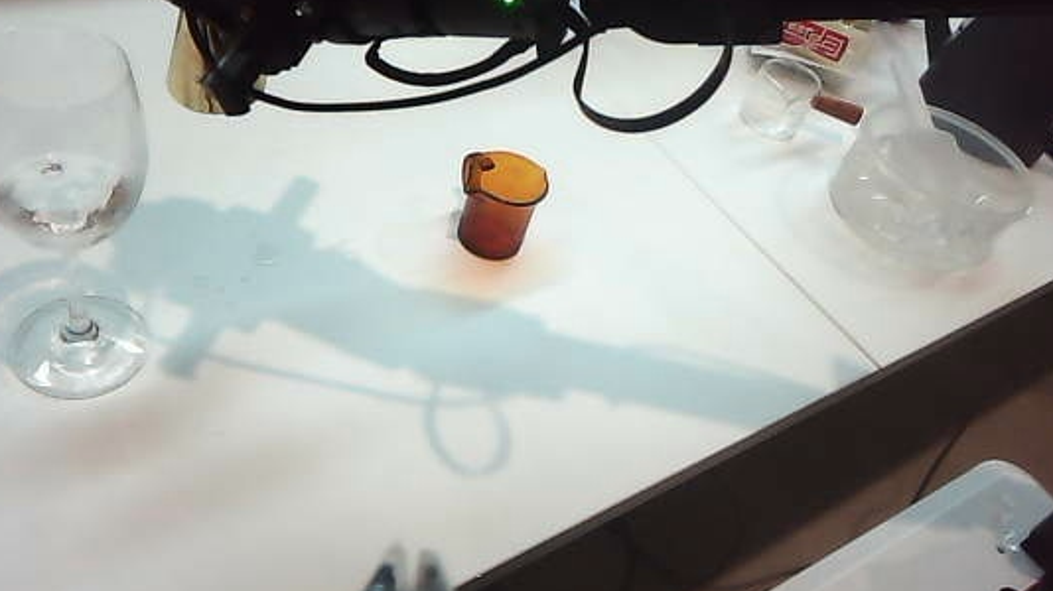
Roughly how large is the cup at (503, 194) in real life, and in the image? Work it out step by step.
True size ≈ 7.9 cm
Endpoints: (499, 259), (506, 153)
Size in the image = √((506 − 499)² + (259 − 153)²) = 106 px
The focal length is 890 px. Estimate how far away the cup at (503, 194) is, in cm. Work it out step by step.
Depth = focal length × true size / size in the image = 890 × 7.9 / 106 = 66.3 cm
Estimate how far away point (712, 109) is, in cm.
89.0
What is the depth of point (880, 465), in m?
1.48
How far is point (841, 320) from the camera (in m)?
0.71
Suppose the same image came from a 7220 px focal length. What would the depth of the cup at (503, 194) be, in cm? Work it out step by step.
Depth = focal length × true size / size in the image = 7220 × 7.9 / 106 = 538.1 cm
